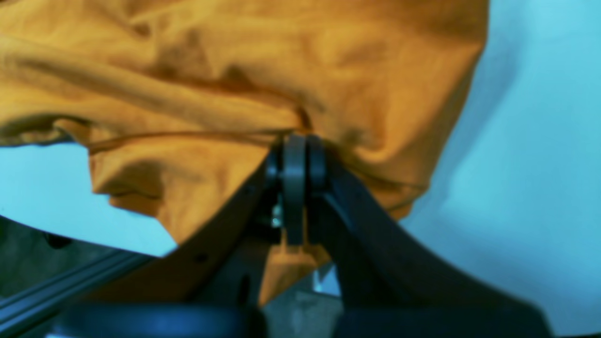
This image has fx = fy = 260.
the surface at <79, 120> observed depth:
6.2 inches
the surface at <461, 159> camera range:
4.9 inches
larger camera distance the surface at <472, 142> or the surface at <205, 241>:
the surface at <472, 142>
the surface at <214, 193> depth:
5.3 inches
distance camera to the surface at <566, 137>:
4.3 inches
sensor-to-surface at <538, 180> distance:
4.5 inches
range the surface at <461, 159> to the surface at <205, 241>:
4.7 inches
